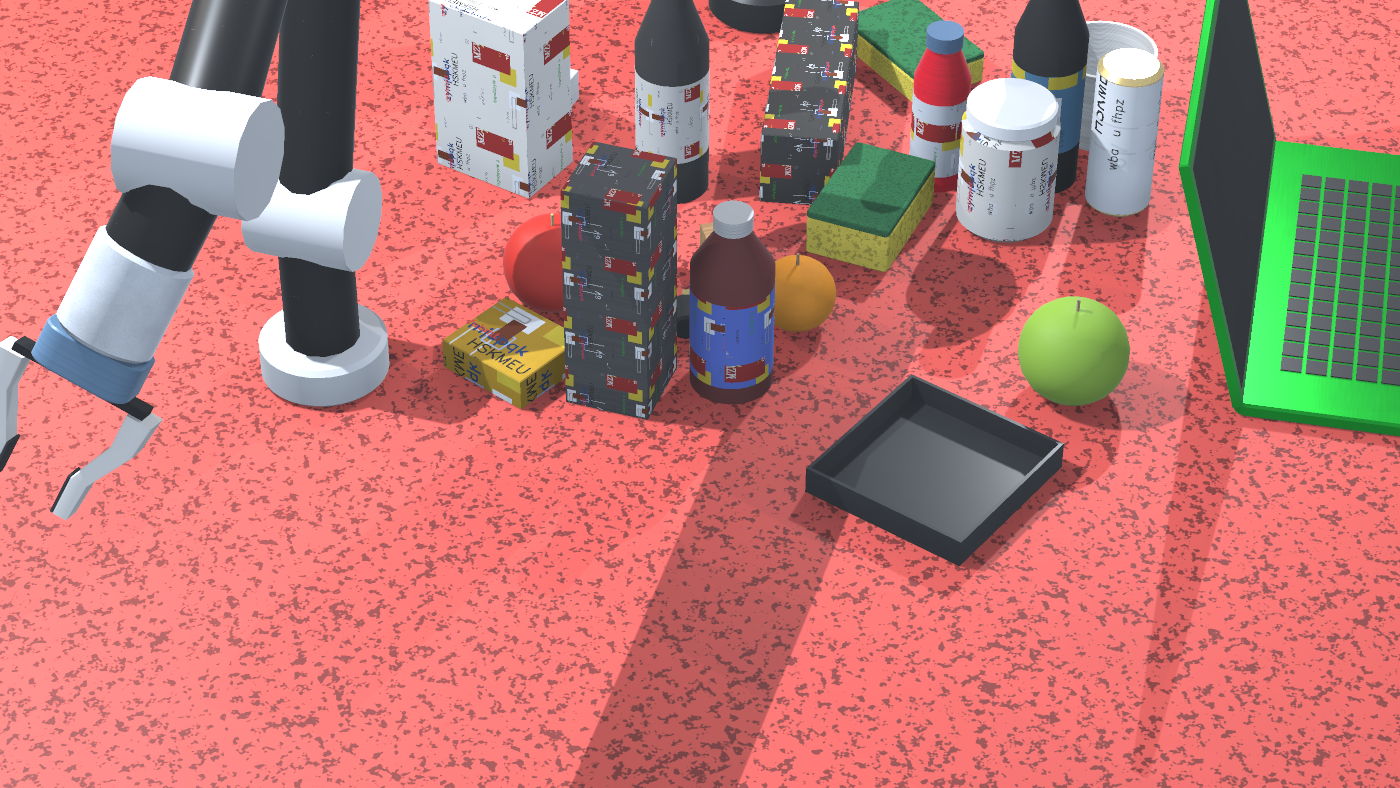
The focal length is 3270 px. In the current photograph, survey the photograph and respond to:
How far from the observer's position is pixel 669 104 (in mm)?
2618

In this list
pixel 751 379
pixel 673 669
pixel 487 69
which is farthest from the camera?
pixel 487 69

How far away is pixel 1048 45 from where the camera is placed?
2.604m

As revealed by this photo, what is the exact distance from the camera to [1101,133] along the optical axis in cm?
262.4

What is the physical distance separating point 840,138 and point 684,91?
143 millimetres

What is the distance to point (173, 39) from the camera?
9.407 ft

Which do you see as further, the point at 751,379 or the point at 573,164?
the point at 573,164

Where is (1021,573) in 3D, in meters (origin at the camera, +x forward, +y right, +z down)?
(2.333, 0.229, 0.128)

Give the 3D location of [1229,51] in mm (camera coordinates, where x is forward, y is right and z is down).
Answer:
(2546, 412, -266)

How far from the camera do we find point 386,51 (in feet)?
9.364

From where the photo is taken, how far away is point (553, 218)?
2.528 meters

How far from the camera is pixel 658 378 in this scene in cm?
246.8

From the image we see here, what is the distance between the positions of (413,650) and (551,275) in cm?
37.6

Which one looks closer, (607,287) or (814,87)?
(607,287)

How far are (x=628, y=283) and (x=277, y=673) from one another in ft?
1.270

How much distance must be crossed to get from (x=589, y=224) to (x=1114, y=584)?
45.6 centimetres

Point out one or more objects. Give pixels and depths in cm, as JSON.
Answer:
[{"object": "tray", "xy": [934, 469], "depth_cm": 241.6}, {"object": "sponge", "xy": [870, 206], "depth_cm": 260.8}]

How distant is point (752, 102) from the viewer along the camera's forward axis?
9.171 ft
